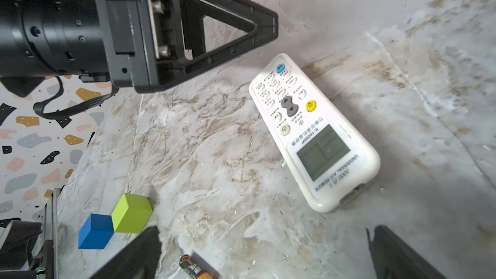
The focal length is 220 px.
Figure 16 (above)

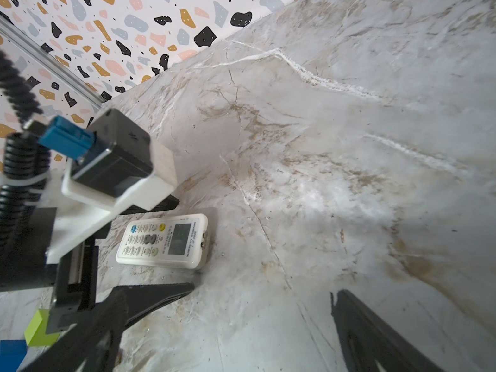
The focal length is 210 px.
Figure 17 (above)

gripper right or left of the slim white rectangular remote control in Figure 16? left
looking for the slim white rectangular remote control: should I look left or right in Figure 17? left
